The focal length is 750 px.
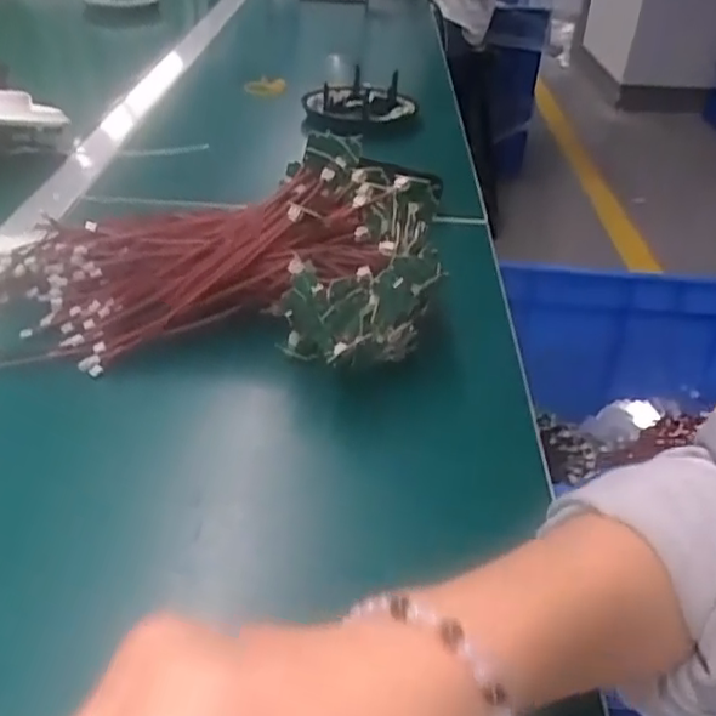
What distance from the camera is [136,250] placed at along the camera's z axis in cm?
47.9

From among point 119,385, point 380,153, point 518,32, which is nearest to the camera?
point 119,385

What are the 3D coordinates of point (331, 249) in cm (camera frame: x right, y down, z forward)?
(-1.7, -6.9, 48.0)

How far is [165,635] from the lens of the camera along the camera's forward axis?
0.557ft

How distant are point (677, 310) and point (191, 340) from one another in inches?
26.62

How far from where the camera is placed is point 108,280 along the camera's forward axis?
1.555 ft

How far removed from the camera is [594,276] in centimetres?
90.1

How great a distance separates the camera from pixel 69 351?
44.6 cm

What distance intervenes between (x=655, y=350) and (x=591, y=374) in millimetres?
84

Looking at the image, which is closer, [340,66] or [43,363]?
[43,363]

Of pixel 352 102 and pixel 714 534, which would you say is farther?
pixel 352 102

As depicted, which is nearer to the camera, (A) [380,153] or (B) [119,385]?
(B) [119,385]

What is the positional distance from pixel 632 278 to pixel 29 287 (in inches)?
27.27

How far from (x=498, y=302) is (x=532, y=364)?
474mm

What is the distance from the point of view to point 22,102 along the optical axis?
27.17 inches

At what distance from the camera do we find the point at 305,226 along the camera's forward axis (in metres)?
0.480

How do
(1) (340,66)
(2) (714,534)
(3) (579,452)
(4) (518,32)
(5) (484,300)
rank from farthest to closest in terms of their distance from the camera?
(4) (518,32)
(1) (340,66)
(3) (579,452)
(5) (484,300)
(2) (714,534)

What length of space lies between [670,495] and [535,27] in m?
2.525

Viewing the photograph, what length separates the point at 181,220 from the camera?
1.634ft

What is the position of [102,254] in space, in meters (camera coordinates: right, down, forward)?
(-0.160, -0.065, 0.471)

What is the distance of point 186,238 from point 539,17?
94.16 inches

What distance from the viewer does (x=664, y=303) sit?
3.017 ft

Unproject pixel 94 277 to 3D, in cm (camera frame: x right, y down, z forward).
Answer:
(-16.5, -5.0, 47.2)
